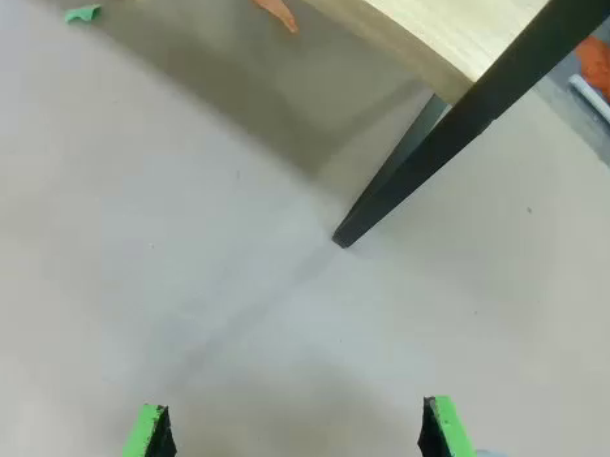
Pixel (383,225) sits twenty-eight centimetres from the camera.
Between pixel (174,254) and pixel (454,41), the one more in the foreground is pixel (454,41).
Pixel (174,254) and pixel (383,225) are twelve centimetres apart.
From pixel (522,373) to pixel (364,190) it is sixteen centimetres.
